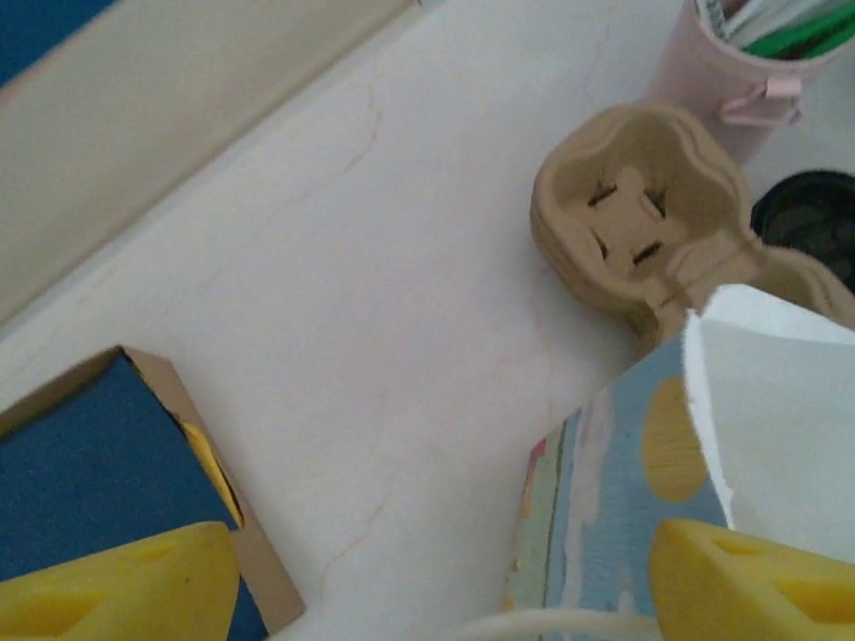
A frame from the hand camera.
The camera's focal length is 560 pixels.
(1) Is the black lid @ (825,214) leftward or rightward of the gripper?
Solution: Right.
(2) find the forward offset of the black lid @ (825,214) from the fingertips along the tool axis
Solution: Around 294 millimeters.
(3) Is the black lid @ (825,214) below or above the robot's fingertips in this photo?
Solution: Above.
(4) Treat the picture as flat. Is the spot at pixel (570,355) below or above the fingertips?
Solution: Above.
